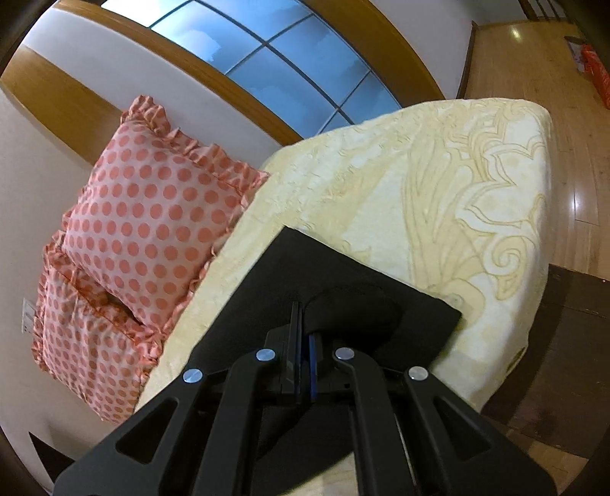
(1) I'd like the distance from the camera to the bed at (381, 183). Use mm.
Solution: 169
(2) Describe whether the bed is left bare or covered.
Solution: The bed is covered with a patterned spread.
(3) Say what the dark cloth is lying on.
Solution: The dark cloth is lying on a pale yellow patterned bedspread.
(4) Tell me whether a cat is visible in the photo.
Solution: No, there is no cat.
